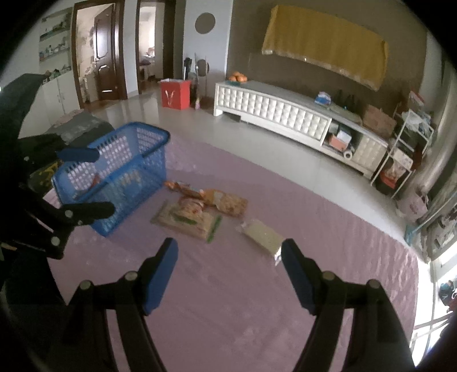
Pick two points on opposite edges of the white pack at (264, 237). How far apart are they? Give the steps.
Physical size: about 4.2 cm
Edges: (258, 245), (273, 229)
Apparent size = sqrt((273 - 258)^2 + (245 - 229)^2) = 22 px
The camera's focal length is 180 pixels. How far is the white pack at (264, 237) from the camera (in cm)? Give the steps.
Distance from the camera = focal length * physical size / apparent size = 180 * 4.2 / 22 = 34.4 cm
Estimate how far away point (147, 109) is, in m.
1.905
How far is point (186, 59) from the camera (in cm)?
159.8
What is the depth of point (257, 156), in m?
1.305
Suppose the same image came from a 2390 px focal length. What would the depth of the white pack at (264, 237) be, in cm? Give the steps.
Distance from the camera = focal length * physical size / apparent size = 2390 * 4.2 / 22 = 456.3 cm
